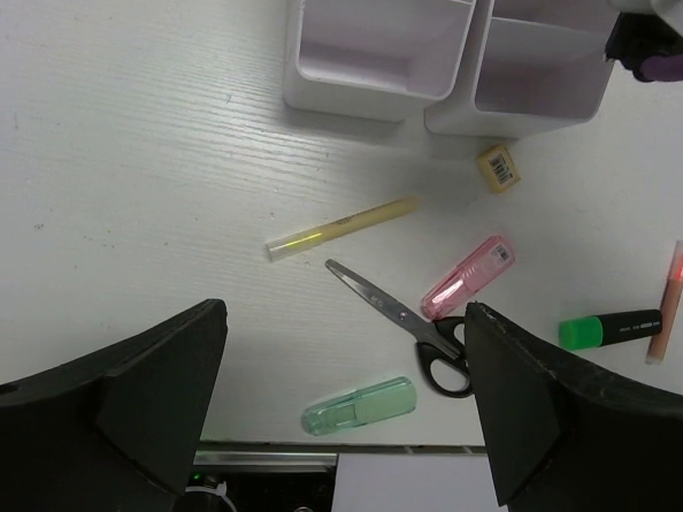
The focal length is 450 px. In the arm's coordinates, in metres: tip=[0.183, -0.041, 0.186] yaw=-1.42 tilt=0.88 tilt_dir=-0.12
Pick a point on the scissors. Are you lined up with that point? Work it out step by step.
Scissors: pixel (438, 343)
Going straight down, the gripper lands at: (276, 272)
Offset right in the image ≈ 0.125 m
Offset up in the image ≈ -0.058 m
Image right, in the arm's axes = (cos(yaw), sin(yaw)) = (cos(-1.42), sin(-1.42)) = (0.150, -0.989)
Image up, in the arm's axes = (-sin(yaw), cos(yaw)) = (0.989, 0.150)
Move = offset right × image right + offset up × image up = 0.125 × (0.150, -0.989) + (-0.058) × (0.989, 0.150) = (-0.039, -0.132) m
Target = tip + move = (0.183, -0.041) + (-0.039, -0.132) = (0.144, -0.173) m
Distance to move = √((-0.039)² + (-0.132)²) = 0.138 m
Lined up (within 0.02 m)? 0.138 ≥ 0.02, so no
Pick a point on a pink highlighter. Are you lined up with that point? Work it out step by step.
Pink highlighter: pixel (491, 259)
Going straight down, the gripper lands at: (276, 272)
Offset right in the image ≈ 0.164 m
Offset up in the image ≈ 0.007 m
Image right, in the arm's axes = (cos(yaw), sin(yaw)) = (cos(-1.42), sin(-1.42)) = (0.150, -0.989)
Image up, in the arm's axes = (-sin(yaw), cos(yaw)) = (0.989, 0.150)
Move = offset right × image right + offset up × image up = 0.164 × (0.150, -0.989) + 0.007 × (0.989, 0.150) = (0.032, -0.161) m
Target = tip + move = (0.183, -0.041) + (0.032, -0.161) = (0.215, -0.202) m
Distance to move = √(0.032² + (-0.161)²) = 0.164 m
Lined up (within 0.02 m)? 0.164 ≥ 0.02, so no
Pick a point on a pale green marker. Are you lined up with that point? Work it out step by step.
Pale green marker: pixel (389, 399)
Going straight down, the gripper lands at: (276, 272)
Offset right in the image ≈ 0.081 m
Offset up in the image ≈ -0.097 m
Image right, in the arm's axes = (cos(yaw), sin(yaw)) = (cos(-1.42), sin(-1.42)) = (0.150, -0.989)
Image up, in the arm's axes = (-sin(yaw), cos(yaw)) = (0.989, 0.150)
Move = offset right × image right + offset up × image up = 0.081 × (0.150, -0.989) + (-0.097) × (0.989, 0.150) = (-0.084, -0.095) m
Target = tip + move = (0.183, -0.041) + (-0.084, -0.095) = (0.099, -0.136) m
Distance to move = √((-0.084)² + (-0.095)²) = 0.127 m
Lined up (within 0.02 m)? 0.127 ≥ 0.02, so no
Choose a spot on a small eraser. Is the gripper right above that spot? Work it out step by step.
Small eraser: pixel (497, 165)
Going straight down, the gripper lands at: (276, 272)
Offset right in the image ≈ 0.167 m
Offset up in the image ≈ 0.081 m
Image right, in the arm's axes = (cos(yaw), sin(yaw)) = (cos(-1.42), sin(-1.42)) = (0.150, -0.989)
Image up, in the arm's axes = (-sin(yaw), cos(yaw)) = (0.989, 0.150)
Move = offset right × image right + offset up × image up = 0.167 × (0.150, -0.989) + 0.081 × (0.989, 0.150) = (0.105, -0.153) m
Target = tip + move = (0.183, -0.041) + (0.105, -0.153) = (0.288, -0.194) m
Distance to move = √(0.105² + (-0.153)²) = 0.186 m
Lined up (within 0.02 m)? 0.186 ≥ 0.02, so no
